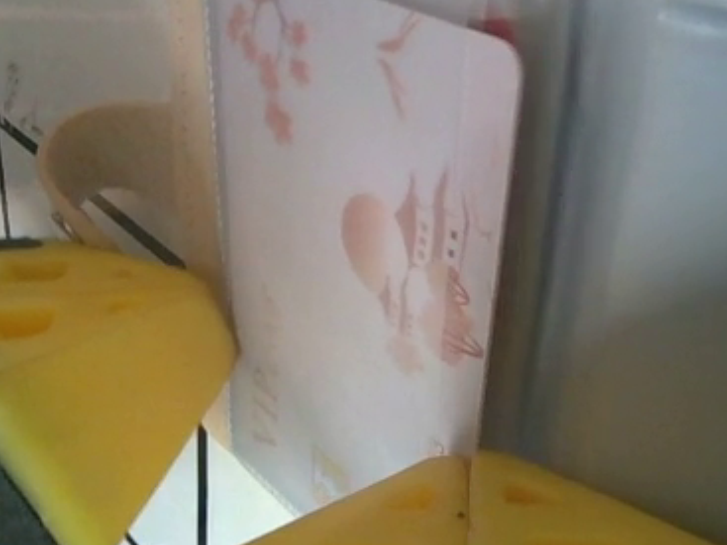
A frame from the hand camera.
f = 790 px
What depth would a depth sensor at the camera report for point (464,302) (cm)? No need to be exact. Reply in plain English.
I'd estimate 9 centimeters.
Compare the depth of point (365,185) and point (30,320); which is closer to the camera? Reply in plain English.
Point (365,185) is in front.
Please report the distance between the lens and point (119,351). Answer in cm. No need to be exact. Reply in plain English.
Approximately 12 centimeters.
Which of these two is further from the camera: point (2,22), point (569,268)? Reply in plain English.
Point (2,22) lies farther out.
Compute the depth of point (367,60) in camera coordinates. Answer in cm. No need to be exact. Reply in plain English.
The depth is 9 centimeters.
